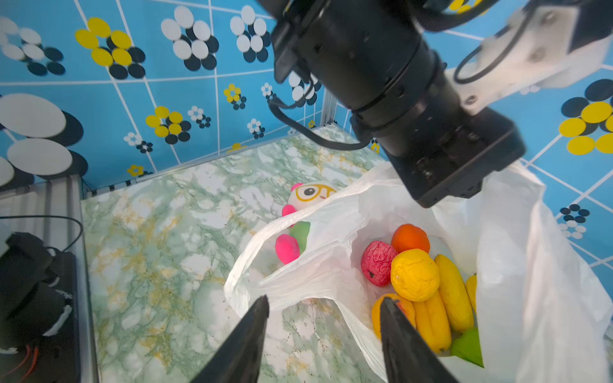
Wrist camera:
Question: What 3D move, in the hand's own frame, puts the fingertips on the green fruit at (467,346)? Use a full sentence.
Answer: I can touch the green fruit at (467,346) with my fingertips by moving 200mm to the right, 234mm down and 106mm forward.

Question: Which way must you shift to be aligned with the pink-white-green plush toy: left or right? Use a full sentence.
Answer: With the gripper as reference, the pink-white-green plush toy sits to the left.

Question: What's the along-axis gap between the gripper tips and the pink-white-green plush toy? Use a full sentence.
Answer: Measured along the approach axis, the fingertips are short of the pink-white-green plush toy by 312mm.

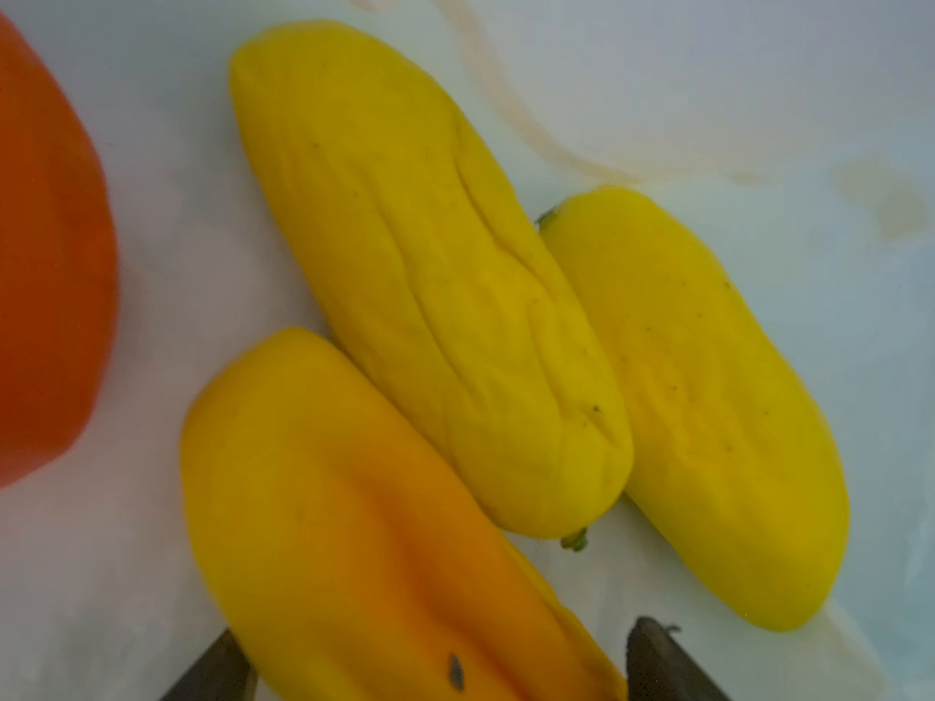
Question: What 3D move, in the hand's own frame, puts the fingertips on the yellow-orange oblong fruit at (404,629)? Use a full sentence.
Answer: I can touch the yellow-orange oblong fruit at (404,629) with my fingertips by moving 5mm to the left, 13mm up and 7mm back.

Question: What's the along-axis gap between the gripper tips and the yellow fruit at (448,303)? Use a full sentence.
Answer: Measured along the approach axis, the fingertips are short of the yellow fruit at (448,303) by 27mm.

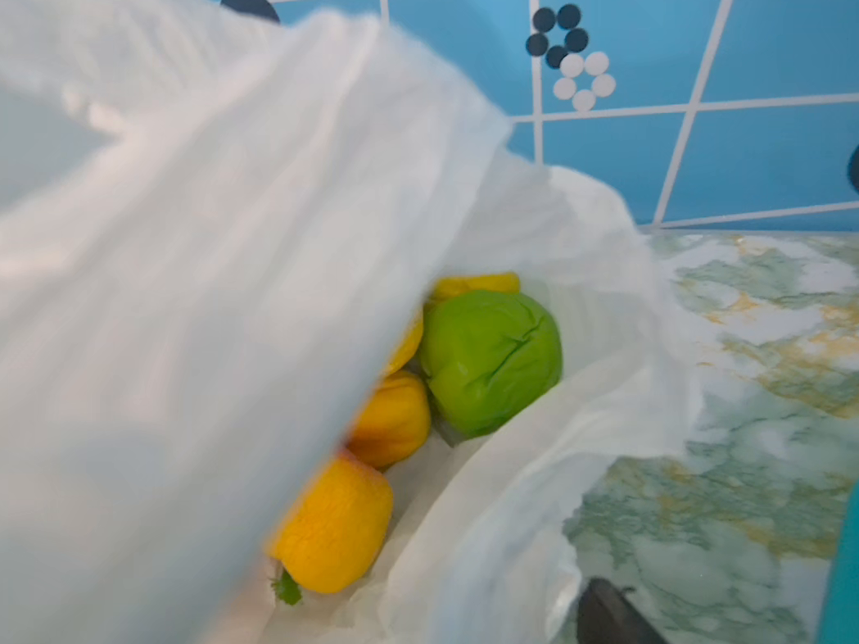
Question: What's the along-axis gap between the gripper tips and the fruit at (331,537)? Use a full sentence.
Answer: Measured along the approach axis, the fingertips are short of the fruit at (331,537) by 104mm.

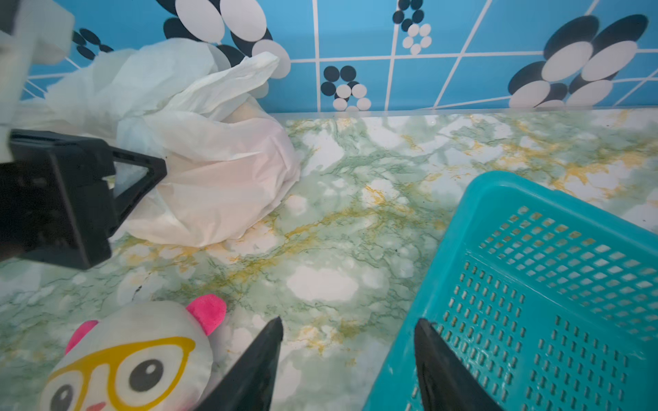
Question: What's the along-axis gap between the gripper tips and the teal basket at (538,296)? Use a full sentence.
Answer: Measured along the approach axis, the fingertips are short of the teal basket by 117mm.

